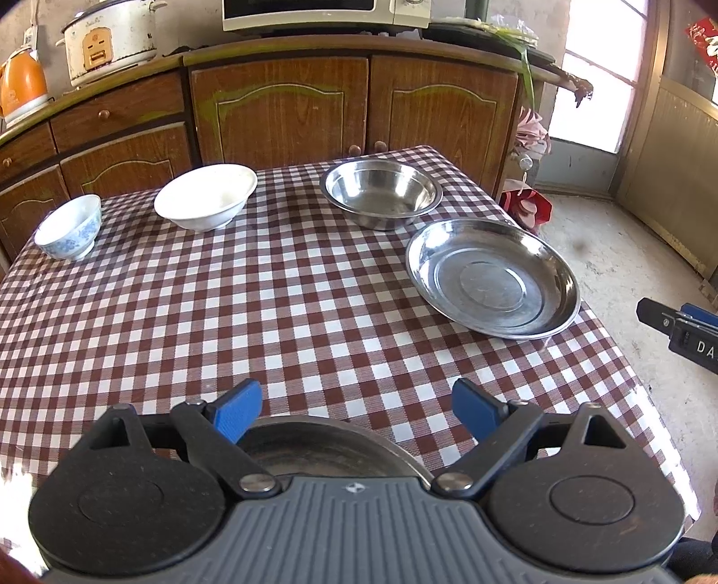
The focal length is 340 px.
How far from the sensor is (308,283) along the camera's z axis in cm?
37.3

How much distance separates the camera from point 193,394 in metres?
0.266

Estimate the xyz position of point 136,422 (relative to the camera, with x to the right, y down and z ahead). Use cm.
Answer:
(-6.3, 3.3, 7.6)

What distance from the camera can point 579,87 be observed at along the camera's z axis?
58.1 centimetres

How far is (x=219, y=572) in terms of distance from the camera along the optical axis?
0.117 feet

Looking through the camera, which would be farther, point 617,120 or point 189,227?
point 617,120

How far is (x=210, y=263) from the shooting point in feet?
1.276

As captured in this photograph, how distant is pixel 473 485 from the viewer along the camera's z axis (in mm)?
59

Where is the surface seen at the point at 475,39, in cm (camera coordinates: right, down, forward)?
(28.1, -63.7, 57.2)

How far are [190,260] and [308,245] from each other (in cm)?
15.7

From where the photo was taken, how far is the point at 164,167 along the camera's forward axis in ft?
2.094

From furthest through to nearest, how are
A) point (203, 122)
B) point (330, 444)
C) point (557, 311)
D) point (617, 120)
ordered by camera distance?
point (617, 120) → point (203, 122) → point (557, 311) → point (330, 444)

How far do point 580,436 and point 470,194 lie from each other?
52.9 cm

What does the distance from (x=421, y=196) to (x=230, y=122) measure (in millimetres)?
454

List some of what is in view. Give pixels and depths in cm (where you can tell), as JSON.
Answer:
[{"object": "steel bowl", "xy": [382, 193], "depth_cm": 49.4}, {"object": "checked table", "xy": [278, 315], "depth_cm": 33.8}, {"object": "white bowl", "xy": [207, 196], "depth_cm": 46.4}, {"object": "wide steel plate", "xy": [492, 276], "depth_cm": 38.8}, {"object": "small blue-patterned bowl", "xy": [70, 227]}]

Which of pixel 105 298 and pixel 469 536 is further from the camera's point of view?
pixel 105 298

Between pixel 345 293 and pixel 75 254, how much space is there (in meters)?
0.420

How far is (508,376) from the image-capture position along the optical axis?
29.2 cm
